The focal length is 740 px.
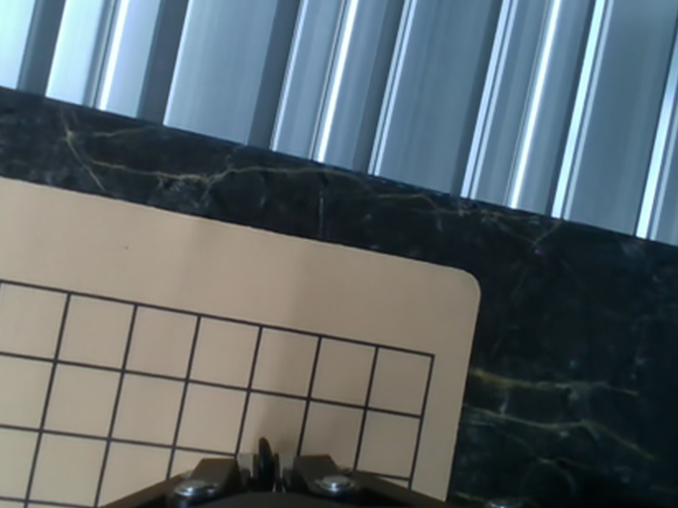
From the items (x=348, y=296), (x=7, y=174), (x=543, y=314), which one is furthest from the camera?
(x=543, y=314)

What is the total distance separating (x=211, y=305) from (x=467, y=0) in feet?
0.50

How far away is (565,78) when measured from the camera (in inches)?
12.03

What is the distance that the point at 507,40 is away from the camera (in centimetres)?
29.8

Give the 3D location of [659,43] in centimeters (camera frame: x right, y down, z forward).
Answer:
(12.9, -8.5, 31.7)

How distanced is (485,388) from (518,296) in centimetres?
3.8

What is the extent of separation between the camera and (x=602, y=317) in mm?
309

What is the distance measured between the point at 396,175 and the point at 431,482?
0.12 meters

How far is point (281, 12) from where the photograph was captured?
27.2cm

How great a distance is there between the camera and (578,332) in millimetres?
306

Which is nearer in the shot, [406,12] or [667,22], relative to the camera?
[406,12]

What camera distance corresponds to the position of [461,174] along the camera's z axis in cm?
29.3

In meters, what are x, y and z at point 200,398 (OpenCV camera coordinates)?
(-0.049, 0.051, 0.262)

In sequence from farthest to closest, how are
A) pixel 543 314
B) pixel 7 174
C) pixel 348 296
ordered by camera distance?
pixel 543 314 > pixel 348 296 > pixel 7 174

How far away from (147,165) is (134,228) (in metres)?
0.02

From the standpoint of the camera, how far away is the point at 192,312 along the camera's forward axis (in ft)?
0.86

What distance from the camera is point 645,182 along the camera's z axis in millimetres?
316

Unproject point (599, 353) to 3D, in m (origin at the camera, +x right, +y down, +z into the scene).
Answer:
(0.104, 0.040, 0.309)

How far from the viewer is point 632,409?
314mm

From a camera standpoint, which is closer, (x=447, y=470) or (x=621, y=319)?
(x=447, y=470)

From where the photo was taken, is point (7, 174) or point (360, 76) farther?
point (360, 76)

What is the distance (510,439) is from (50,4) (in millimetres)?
233

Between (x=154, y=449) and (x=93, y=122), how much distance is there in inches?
4.55
